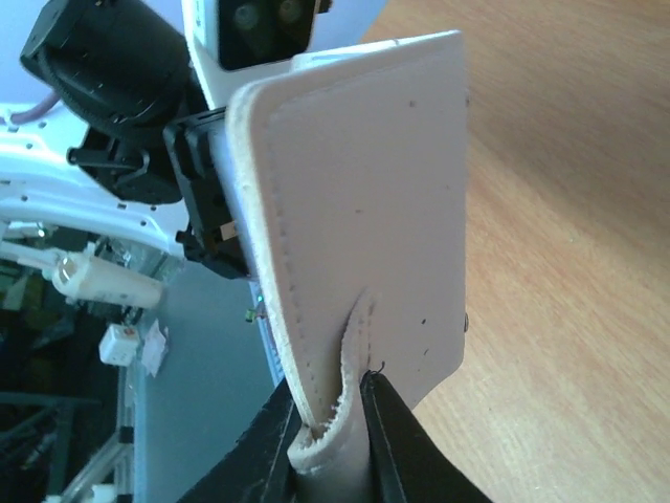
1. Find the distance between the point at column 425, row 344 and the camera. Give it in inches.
Looks like 5 inches.
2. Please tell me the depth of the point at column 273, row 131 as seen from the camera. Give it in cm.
The camera is 7 centimetres from the point at column 273, row 131.
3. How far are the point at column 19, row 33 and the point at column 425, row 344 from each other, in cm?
Around 66 centimetres.
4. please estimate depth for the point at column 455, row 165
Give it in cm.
Depth: 11 centimetres.
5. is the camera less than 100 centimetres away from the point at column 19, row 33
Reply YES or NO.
YES
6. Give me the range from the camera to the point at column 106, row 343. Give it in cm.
Close to 81 centimetres.
